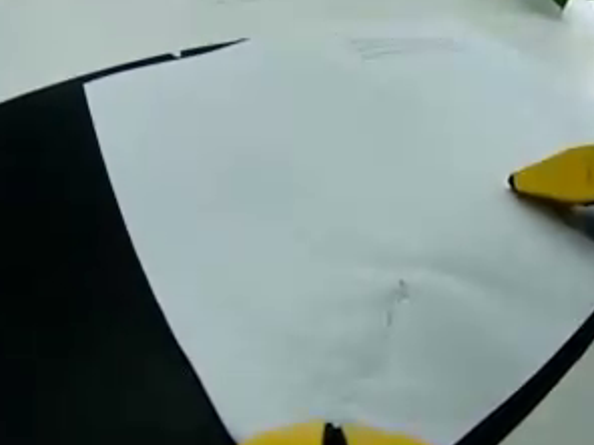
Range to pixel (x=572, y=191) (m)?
About 0.171 m
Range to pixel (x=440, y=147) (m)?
About 0.226 m
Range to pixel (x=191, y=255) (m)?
About 0.165 m
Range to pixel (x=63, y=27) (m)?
About 0.353 m
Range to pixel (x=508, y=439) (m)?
About 0.120 m
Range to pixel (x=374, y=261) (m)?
About 0.167 m
